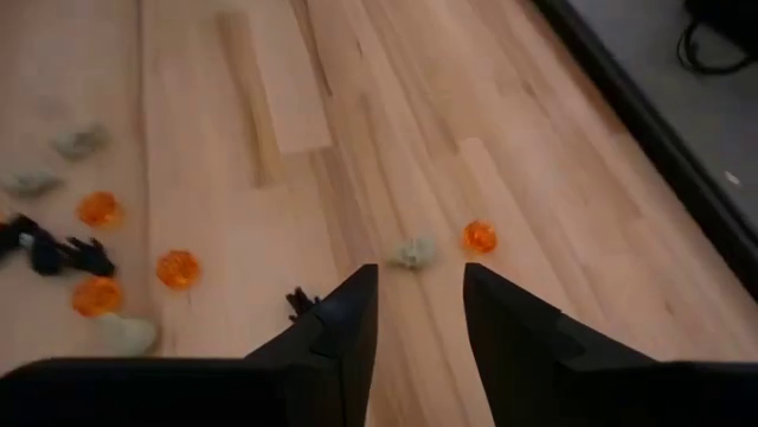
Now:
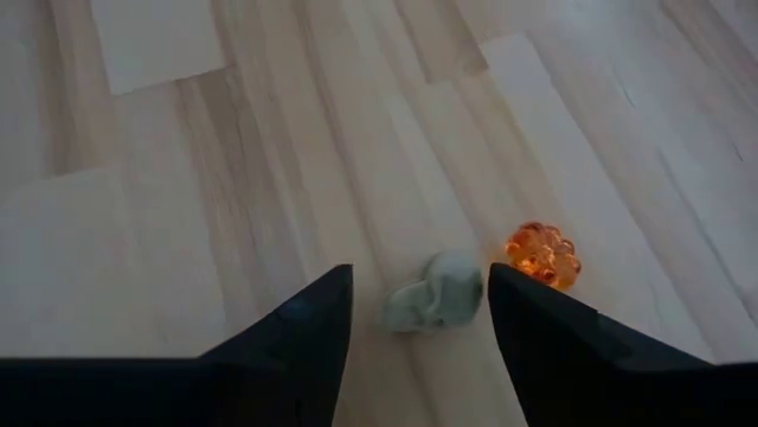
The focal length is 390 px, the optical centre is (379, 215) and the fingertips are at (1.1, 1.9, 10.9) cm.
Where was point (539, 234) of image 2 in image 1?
[478, 224]
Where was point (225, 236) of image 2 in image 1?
[334, 225]
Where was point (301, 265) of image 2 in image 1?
[369, 238]
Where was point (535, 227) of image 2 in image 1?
[477, 222]
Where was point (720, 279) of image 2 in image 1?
[568, 252]
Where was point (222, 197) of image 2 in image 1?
[332, 206]
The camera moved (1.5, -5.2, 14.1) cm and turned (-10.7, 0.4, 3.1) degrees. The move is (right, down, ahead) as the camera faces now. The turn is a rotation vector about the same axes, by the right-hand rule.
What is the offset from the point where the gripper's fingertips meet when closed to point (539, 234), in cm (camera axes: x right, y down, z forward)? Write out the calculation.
Same point in image 1: (478, 224)
Lens distortion: small
With the camera's turn undone = (478, 224) rotated by (10.7, -0.4, -3.1) degrees = (475, 145)
Shift in y = 145 − 234 = -89 px
Pixels from centre = 145 − 215 = -70 px
Depth = (focal length × move down − pixels from centre × move ahead) / shift = (390 × (-5.2) − (-70) × 14.1) / (-89) = (-2028 − (-987)) / (-89) = -1041 / (-89) = 11.7 cm
Right of the camera = (x − centre x) × depth / focal length = (539 − 379) × 11.7 / 390 = 4.8 cm
Down from the camera = (y − centre y) × depth / focal length = (234 − 215) × 11.7 / 390 = 0.6 cm
From the fingertips = (right, down, depth) − fingertips = (4.8, 0.6, 11.7) − (1.1, 1.9, 10.9) = (3.7, -1.3, 0.8) cm
Between the fingers? maybe
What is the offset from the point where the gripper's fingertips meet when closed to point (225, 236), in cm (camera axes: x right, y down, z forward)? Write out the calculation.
Same point in image 1: (334, 225)
Lens distortion: small
With the camera's turn undone = (334, 225) rotated by (10.7, -0.4, -3.1) degrees = (329, 154)
Shift in x = 329 − 225 = 104 px
Pixels from centre = 329 − 379 = -50 px
Depth = (focal length × move right − pixels from centre × move ahead) / shift = (390 × 1.5 − (-50) × 14.1) / 104 = (585 − (-705)) / 104 = 1290 / 104 = 12.4 cm
Right of the camera = (x − centre x) × depth / focal length = (225 − 379) × 12.4 / 390 = -4.9 cm
Down from the camera = (y − centre y) × depth / focal length = (236 − 215) × 12.4 / 390 = 0.7 cm
From the fingertips = (right, down, depth) − fingertips = (-4.9, 0.7, 12.4) − (1.1, 1.9, 10.9) = (-6.0, -1.2, 1.5) cm
Between the fingers? no
